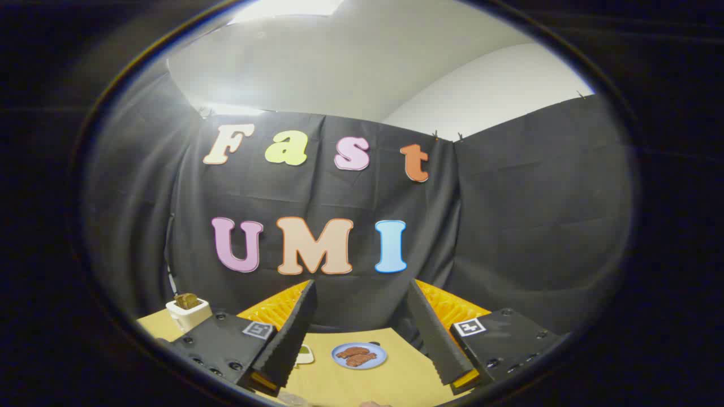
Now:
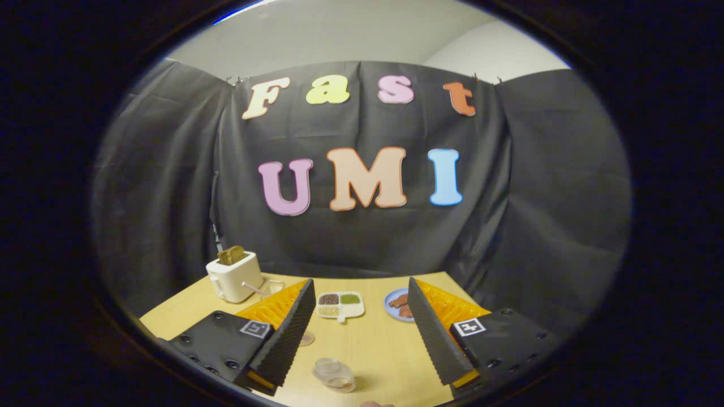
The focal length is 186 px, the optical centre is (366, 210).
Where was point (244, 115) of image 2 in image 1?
[205, 159]
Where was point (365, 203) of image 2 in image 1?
[312, 270]
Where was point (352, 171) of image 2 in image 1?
[300, 240]
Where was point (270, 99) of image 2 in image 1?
[232, 147]
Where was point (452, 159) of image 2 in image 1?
[398, 230]
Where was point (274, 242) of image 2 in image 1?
[225, 292]
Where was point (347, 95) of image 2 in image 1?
[304, 157]
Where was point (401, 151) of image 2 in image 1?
[349, 223]
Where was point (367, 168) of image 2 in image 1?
[315, 238]
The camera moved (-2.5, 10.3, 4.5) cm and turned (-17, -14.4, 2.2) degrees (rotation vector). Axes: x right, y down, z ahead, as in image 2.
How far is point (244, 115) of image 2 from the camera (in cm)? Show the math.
Match in image 1: (205, 159)
Lens distortion: too large to triangulate
Depth ≈ 83.1 cm
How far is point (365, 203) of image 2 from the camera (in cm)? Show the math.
Match in image 1: (312, 270)
Lens distortion: too large to triangulate
Depth ≈ 81.8 cm
